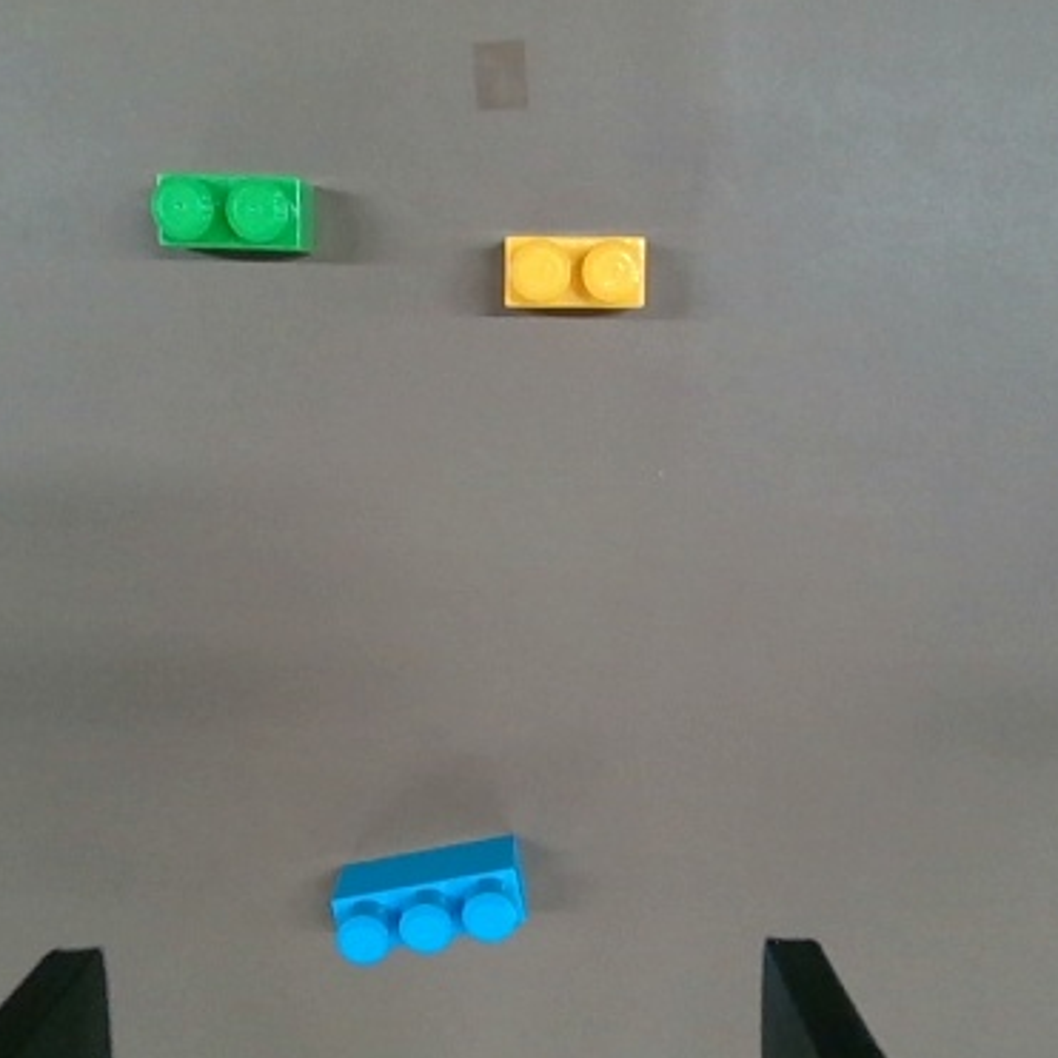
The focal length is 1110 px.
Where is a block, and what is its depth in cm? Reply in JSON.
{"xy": [423, 902], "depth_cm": 54.8}
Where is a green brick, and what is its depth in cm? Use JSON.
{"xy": [206, 212], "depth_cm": 47.3}
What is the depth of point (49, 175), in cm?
51.4
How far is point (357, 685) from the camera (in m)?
0.570
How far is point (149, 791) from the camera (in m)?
0.581
